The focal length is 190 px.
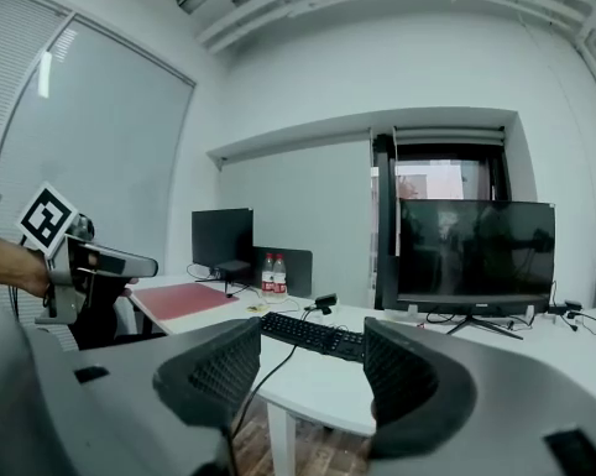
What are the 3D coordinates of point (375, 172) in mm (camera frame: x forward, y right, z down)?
(1027, 464, -394)

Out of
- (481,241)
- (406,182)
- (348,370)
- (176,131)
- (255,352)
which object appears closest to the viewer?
(255,352)

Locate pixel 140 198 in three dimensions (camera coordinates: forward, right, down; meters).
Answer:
(1.041, -1.061, -0.249)

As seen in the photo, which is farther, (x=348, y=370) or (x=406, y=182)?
(x=406, y=182)

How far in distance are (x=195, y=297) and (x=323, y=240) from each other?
29.60 inches

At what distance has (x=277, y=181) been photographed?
1261mm

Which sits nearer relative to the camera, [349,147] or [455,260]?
[455,260]

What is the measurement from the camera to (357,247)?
3.325 feet

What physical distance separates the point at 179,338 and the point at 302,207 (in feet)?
3.686

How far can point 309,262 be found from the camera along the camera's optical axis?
912 millimetres

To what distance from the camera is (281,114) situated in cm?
109.9

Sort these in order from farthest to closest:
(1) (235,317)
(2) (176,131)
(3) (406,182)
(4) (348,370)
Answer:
1. (2) (176,131)
2. (3) (406,182)
3. (1) (235,317)
4. (4) (348,370)

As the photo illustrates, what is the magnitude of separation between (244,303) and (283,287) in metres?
0.204

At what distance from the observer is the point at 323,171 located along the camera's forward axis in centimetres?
110.8

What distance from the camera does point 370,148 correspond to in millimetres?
979

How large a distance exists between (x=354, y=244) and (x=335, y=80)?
102.7cm

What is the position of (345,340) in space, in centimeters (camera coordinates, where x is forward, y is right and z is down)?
(49.5, 13.3, 29.8)

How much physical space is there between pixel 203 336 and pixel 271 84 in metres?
1.633

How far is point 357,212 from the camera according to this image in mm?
1014

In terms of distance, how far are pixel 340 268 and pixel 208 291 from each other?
0.743 meters

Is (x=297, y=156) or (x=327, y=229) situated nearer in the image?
(x=327, y=229)

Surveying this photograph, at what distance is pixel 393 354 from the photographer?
0.079 metres

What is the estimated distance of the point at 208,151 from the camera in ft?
4.625
